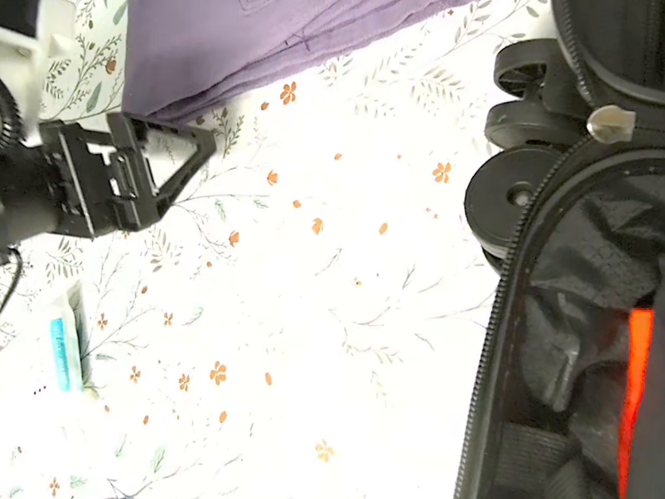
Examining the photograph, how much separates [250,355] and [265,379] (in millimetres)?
21

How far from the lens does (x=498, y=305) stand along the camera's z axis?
0.187m

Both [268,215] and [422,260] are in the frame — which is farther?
[268,215]

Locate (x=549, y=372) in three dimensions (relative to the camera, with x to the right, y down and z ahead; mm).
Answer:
(86, 45, 208)

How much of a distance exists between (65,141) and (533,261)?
26.3 cm

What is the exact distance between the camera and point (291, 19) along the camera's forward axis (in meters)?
0.383

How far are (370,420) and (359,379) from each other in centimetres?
2.4

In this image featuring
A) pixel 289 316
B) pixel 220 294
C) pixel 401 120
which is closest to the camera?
pixel 401 120

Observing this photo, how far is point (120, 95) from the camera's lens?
524mm

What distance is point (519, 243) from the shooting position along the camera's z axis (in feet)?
0.609

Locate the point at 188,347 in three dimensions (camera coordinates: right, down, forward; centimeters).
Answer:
(-10.8, 6.9, 43.7)

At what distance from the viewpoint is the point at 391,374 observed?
33.5 cm

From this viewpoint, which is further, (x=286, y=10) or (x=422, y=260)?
(x=286, y=10)

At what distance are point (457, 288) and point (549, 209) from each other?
0.136 m

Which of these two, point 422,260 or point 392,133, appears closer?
point 422,260

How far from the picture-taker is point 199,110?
453mm

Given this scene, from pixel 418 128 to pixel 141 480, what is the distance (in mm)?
331

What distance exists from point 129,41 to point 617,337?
1.533ft

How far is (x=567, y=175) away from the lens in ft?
0.591

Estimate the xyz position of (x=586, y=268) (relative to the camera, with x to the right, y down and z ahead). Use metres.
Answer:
(0.096, 0.007, 0.196)

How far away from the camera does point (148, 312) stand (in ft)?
1.536

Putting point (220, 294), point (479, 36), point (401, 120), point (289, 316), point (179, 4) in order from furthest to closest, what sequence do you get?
point (179, 4), point (220, 294), point (289, 316), point (401, 120), point (479, 36)

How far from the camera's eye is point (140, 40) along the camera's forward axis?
49.1cm
